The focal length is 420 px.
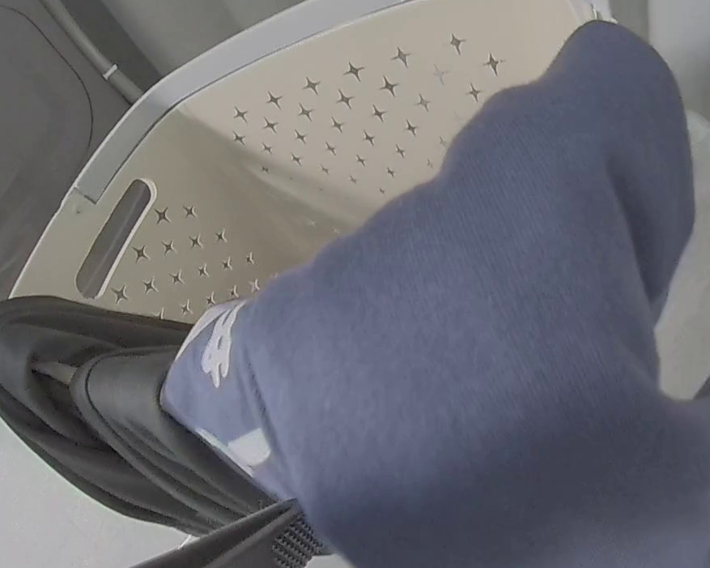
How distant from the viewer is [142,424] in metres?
0.177

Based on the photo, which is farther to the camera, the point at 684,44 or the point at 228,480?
the point at 684,44

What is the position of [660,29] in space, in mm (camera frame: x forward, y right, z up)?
(388, 359, 339)

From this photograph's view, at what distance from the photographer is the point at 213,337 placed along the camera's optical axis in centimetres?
10.3

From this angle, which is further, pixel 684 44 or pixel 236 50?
pixel 684 44

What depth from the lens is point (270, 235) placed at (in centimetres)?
47.0

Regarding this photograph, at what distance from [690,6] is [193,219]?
0.586 m

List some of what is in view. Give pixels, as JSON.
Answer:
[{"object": "navy garment", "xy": [478, 380]}]

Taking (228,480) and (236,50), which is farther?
(236,50)

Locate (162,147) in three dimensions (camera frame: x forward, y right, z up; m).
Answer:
(0.380, -0.179, 0.119)

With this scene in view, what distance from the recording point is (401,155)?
0.355 metres

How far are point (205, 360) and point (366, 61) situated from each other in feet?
0.851

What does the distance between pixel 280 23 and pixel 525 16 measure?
0.178 m

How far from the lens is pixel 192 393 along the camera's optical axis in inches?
4.28

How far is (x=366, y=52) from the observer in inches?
11.15

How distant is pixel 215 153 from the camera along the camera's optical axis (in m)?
0.405

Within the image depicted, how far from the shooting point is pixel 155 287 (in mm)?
380

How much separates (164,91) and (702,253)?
0.568 meters
